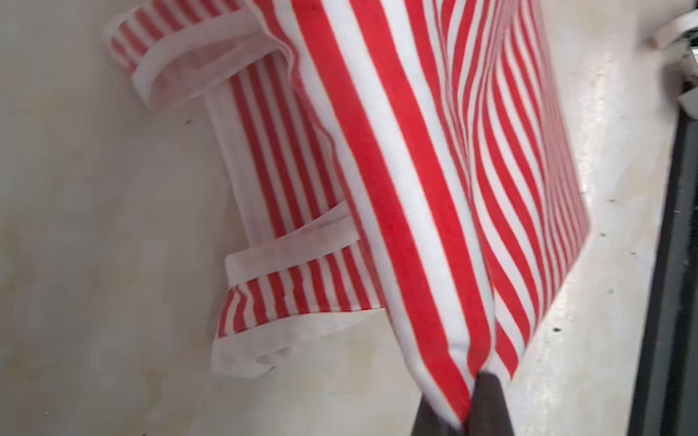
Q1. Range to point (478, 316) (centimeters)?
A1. About 8.9 centimeters

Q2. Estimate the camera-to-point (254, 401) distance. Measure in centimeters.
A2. About 24.5 centimeters

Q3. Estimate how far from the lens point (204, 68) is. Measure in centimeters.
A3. About 24.3 centimeters

